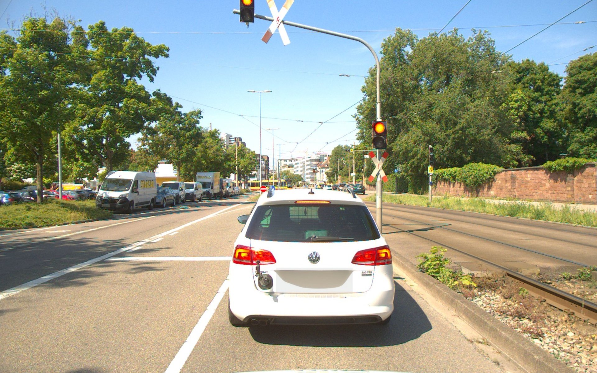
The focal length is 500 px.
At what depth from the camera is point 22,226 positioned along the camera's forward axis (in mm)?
20576

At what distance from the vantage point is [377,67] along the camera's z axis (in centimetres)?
1388

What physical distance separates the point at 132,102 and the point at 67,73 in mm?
6732

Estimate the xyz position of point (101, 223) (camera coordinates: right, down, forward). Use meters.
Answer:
(-8.90, 1.69, 22.16)

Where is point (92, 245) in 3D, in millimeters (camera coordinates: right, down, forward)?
(-5469, 1527, 13019)

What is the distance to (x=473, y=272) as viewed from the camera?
7.84 metres

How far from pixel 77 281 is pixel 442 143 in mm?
47427

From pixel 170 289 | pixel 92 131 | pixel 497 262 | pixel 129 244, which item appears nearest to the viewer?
pixel 170 289

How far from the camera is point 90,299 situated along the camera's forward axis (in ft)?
21.6

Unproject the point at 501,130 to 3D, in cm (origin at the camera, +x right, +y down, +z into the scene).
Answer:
(2292, -586, 5823)

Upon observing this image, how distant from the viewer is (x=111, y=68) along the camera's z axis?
3365 cm

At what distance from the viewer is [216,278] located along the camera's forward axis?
812cm

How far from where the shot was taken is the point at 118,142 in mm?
33430

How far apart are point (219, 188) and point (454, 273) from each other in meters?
56.6

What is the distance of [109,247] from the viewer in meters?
12.3

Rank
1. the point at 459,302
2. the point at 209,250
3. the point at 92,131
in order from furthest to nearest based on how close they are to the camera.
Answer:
the point at 92,131
the point at 209,250
the point at 459,302

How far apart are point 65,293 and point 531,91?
82.8 meters

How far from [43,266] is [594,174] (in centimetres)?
2443

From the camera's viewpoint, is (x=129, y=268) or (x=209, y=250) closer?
(x=129, y=268)

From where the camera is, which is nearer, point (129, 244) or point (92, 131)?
point (129, 244)

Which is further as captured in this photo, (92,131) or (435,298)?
(92,131)

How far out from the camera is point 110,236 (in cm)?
1538

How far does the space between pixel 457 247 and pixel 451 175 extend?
3624cm
